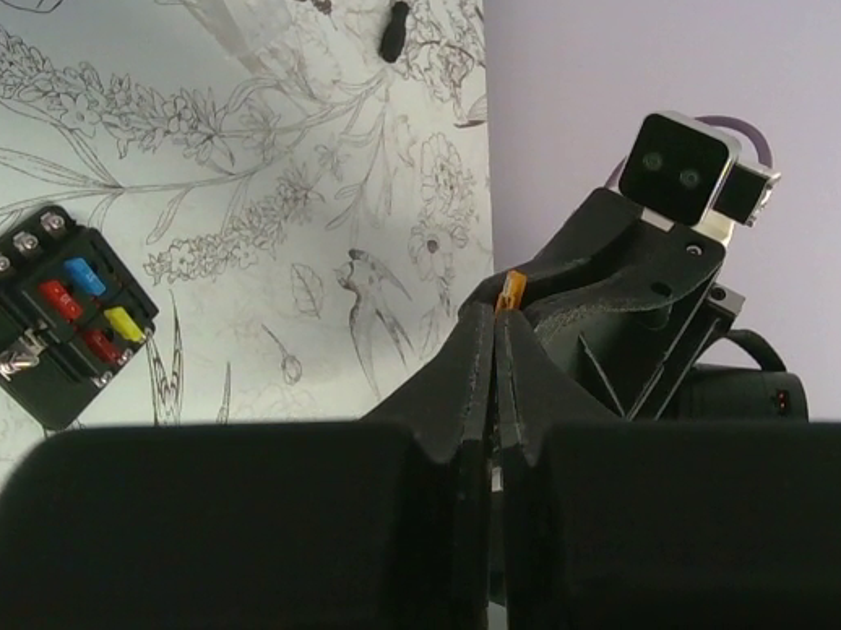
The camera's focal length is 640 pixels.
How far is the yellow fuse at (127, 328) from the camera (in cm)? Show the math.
Actual size: about 2.0 cm
Edges: (111, 308), (137, 341)
Apparent size = sqrt((137 - 111)^2 + (341 - 308)^2) = 42 px
Distance = focal length * actual size / apparent size = 640 * 2.0 / 42 = 30.5 cm
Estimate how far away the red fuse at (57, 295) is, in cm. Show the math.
Actual size: about 2.0 cm
Edges: (44, 282), (78, 317)
Apparent size = sqrt((78 - 44)^2 + (317 - 282)^2) = 49 px
Distance = focal length * actual size / apparent size = 640 * 2.0 / 49 = 26.1 cm
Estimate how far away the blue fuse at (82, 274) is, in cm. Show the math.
Actual size: about 2.0 cm
Edges: (69, 258), (97, 294)
Apparent size = sqrt((97 - 69)^2 + (294 - 258)^2) = 46 px
Distance = focal length * actual size / apparent size = 640 * 2.0 / 46 = 27.8 cm
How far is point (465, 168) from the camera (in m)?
0.762
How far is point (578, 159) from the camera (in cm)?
83.3
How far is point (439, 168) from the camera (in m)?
0.697
